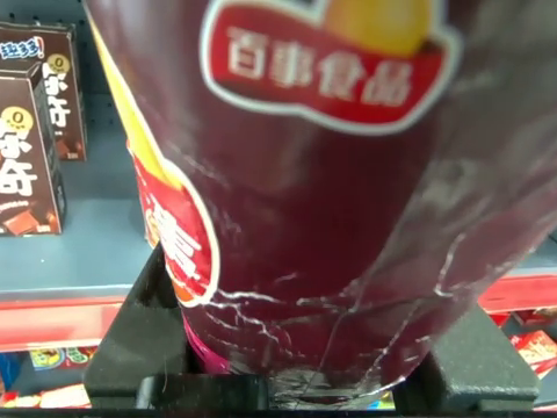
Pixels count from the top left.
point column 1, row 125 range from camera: 0.266 meters.
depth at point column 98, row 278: 0.311 meters.
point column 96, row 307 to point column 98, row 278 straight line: 0.025 meters.
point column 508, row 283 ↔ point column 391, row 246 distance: 0.451 meters.
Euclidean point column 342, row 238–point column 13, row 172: 0.329 meters.
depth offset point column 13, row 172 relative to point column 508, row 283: -0.135 meters.
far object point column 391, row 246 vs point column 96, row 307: Point column 96, row 307.
